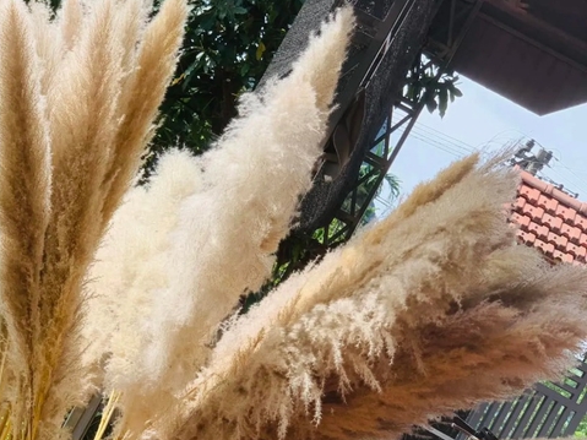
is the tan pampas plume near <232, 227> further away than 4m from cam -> Nope.
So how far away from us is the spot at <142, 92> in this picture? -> 235.7cm.
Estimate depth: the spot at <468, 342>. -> 213.5cm.
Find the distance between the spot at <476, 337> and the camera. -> 212.8cm.
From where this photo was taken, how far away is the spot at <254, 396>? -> 223.5cm.
